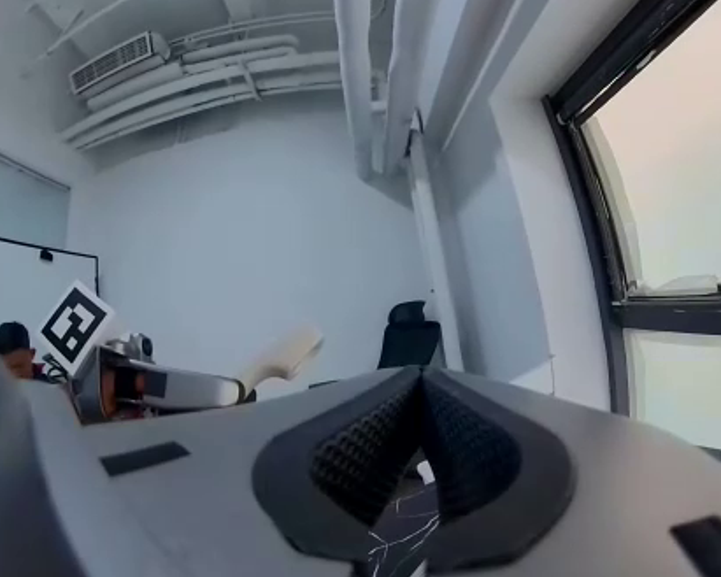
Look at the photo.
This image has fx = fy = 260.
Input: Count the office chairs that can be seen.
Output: There is one office chair.
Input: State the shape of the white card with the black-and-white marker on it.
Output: Square, tilted like a diamond
Input: Of the point near x=285, y=358 and the spot at x=400, y=211, which sits deeper in the scene?
Output: My answer is the spot at x=400, y=211.
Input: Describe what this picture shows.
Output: A wide-angle view over a gripper with dark textured fingers shows a room with pale walls, pipes near the ceiling, a robot arm, a black chair, a window and part of a person at the left edge.
Input: Work out how far the spot at x=455, y=283 is from the camera's viewpoint. Use m.
Output: Depth: 1.65 meters.
